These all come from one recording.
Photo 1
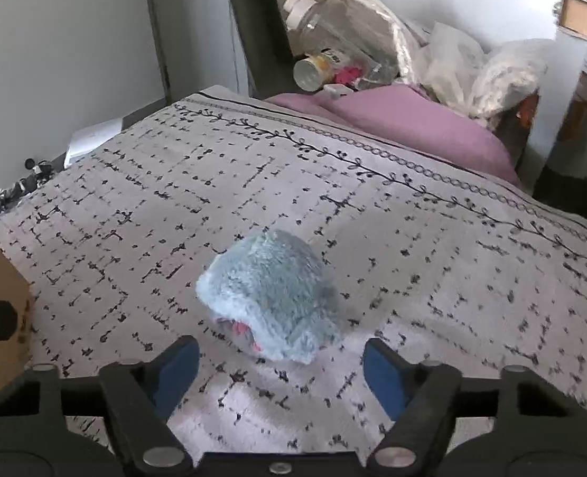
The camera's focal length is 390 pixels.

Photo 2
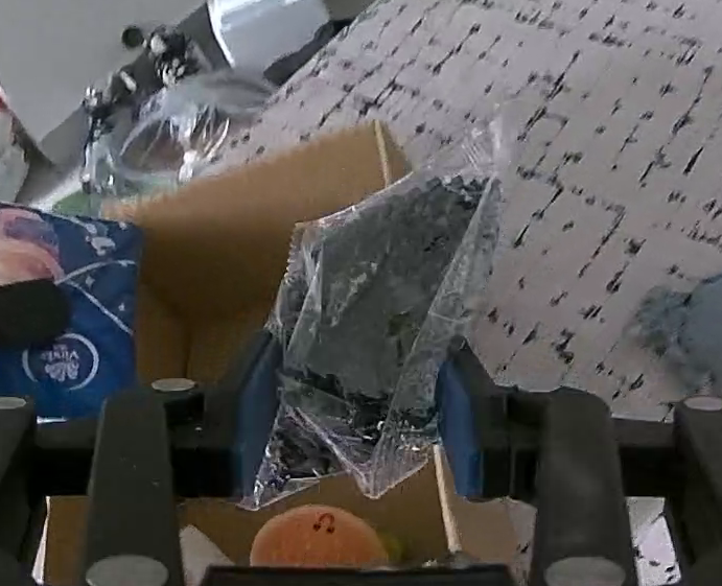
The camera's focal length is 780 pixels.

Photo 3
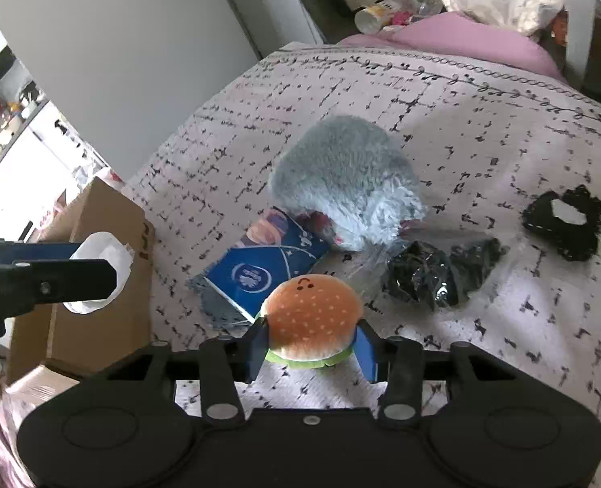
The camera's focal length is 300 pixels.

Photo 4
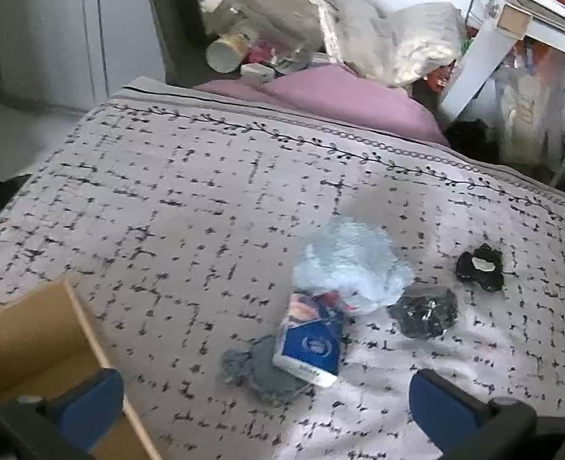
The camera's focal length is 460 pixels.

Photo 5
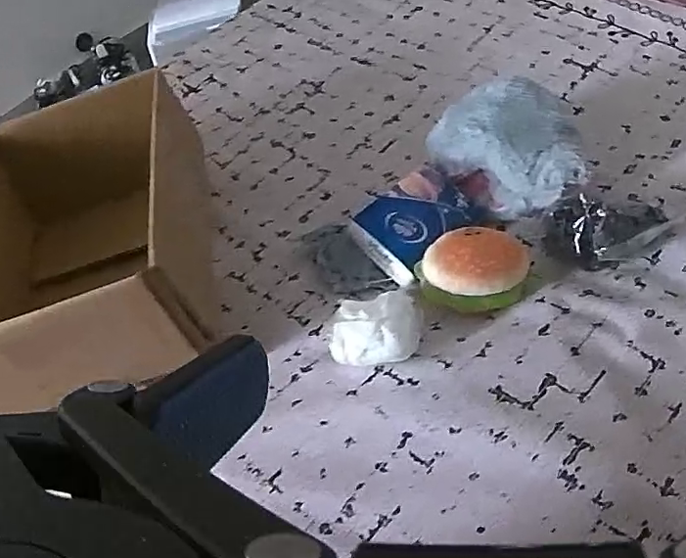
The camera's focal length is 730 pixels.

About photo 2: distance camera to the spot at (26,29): 1246 mm
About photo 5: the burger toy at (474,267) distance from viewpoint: 397 mm
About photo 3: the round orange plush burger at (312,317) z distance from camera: 134 mm
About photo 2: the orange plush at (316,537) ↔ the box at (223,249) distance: 156 mm
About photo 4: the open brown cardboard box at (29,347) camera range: 309 mm
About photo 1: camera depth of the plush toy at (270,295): 240 mm
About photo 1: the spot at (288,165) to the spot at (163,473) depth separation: 379 mm
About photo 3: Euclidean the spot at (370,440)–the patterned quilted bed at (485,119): 276 mm
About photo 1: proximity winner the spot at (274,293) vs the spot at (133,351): the spot at (274,293)
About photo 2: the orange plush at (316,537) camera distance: 306 mm
